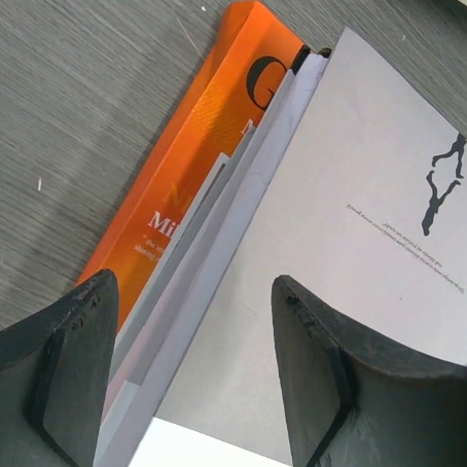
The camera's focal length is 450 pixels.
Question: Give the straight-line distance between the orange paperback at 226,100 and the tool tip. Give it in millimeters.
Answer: 141

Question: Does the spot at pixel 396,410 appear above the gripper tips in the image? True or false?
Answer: false

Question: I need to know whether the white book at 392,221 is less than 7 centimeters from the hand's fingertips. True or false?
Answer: false

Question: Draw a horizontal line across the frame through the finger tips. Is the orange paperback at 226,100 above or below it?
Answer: above

